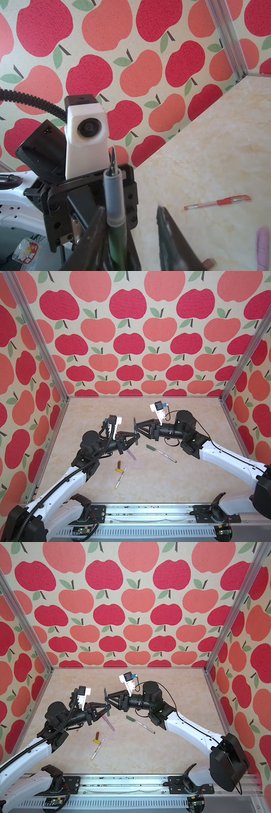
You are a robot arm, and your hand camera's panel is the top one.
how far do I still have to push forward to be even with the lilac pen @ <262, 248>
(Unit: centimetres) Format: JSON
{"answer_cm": 8.5}
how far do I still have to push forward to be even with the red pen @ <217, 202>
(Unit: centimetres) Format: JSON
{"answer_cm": 18.8}
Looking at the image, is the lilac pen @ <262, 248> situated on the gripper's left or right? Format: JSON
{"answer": "right"}
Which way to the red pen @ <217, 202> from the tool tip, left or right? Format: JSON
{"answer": "right"}
